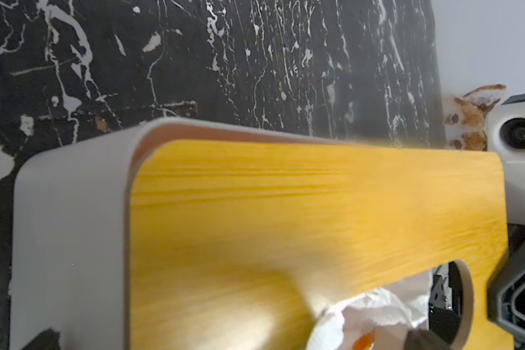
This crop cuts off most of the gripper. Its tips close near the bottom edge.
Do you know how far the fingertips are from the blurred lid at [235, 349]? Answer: roughly 13 millimetres
